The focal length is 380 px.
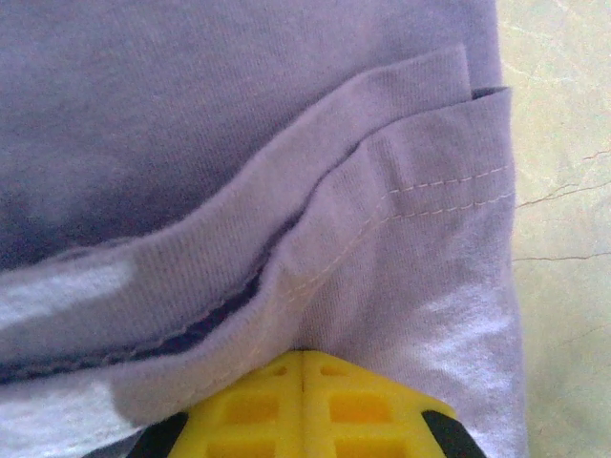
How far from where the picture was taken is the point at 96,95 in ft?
0.217

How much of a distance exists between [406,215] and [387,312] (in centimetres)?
2.5

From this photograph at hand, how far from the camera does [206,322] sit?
0.069m

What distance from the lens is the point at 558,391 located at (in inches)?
5.49

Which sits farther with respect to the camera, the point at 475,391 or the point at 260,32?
the point at 475,391

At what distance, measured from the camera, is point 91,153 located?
0.068 m

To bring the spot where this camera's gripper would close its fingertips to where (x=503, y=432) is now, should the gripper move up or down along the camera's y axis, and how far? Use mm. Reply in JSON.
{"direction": "down", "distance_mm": 26}

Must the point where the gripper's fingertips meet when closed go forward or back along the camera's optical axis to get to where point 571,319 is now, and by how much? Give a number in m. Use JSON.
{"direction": "forward", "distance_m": 0.035}

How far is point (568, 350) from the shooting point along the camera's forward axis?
0.133 meters

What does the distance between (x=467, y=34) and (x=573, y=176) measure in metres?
0.056

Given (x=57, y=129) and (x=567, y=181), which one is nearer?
(x=57, y=129)

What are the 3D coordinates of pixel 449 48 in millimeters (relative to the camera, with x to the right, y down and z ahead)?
(33, -40, 82)

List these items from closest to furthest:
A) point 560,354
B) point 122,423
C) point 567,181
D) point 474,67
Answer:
1. point 122,423
2. point 474,67
3. point 567,181
4. point 560,354

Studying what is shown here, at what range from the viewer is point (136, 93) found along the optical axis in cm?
6.8

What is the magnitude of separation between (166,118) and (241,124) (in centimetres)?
1.4

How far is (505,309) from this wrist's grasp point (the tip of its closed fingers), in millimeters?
58

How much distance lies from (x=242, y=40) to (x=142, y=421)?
0.231 ft

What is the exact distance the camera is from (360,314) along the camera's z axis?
9.2 cm

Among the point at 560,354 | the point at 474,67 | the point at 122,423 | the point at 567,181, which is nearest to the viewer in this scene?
the point at 122,423

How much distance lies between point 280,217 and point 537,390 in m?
0.124

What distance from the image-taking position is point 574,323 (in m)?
0.129

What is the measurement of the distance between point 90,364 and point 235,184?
0.039 m

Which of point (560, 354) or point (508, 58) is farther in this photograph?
point (560, 354)

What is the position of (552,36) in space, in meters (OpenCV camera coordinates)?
(0.062, -0.047, 0.091)

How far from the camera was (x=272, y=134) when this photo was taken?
7.6 cm

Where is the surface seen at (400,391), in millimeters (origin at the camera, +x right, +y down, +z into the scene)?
(19, 30, 70)

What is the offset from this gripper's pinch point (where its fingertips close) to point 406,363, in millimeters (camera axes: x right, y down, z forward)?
(27, -1, 3)
